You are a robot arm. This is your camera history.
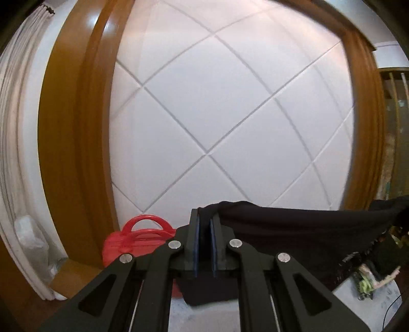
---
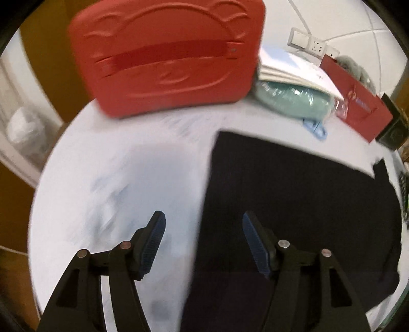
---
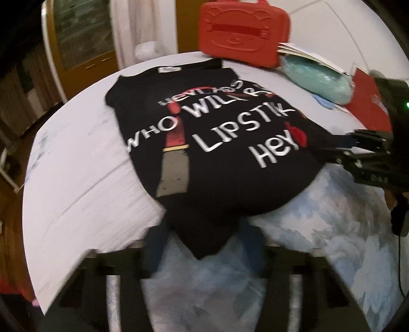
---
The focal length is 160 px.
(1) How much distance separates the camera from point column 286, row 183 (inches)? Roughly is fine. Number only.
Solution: 4
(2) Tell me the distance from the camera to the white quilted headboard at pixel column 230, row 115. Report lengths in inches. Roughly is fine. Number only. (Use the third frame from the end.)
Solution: 26
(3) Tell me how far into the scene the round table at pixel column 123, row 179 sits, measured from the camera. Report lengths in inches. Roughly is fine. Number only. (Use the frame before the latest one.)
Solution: 8
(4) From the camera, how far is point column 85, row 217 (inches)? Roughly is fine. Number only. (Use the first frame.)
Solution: 25
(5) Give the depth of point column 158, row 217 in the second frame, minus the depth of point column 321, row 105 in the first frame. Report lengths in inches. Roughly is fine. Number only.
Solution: -22
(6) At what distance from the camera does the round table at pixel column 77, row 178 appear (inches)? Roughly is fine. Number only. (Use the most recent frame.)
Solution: 5
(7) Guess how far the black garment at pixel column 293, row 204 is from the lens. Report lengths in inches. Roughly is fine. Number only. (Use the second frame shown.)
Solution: 8
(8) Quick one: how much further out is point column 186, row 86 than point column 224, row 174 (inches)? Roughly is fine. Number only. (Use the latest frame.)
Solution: 3
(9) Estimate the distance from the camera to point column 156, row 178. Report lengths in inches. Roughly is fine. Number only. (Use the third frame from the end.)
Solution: 28
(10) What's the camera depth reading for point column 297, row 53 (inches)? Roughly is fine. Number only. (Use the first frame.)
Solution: 23
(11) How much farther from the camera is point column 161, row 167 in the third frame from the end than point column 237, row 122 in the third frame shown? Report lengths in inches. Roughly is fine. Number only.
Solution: 22
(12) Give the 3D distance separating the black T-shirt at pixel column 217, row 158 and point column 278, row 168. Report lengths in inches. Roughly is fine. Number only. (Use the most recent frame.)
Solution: 2
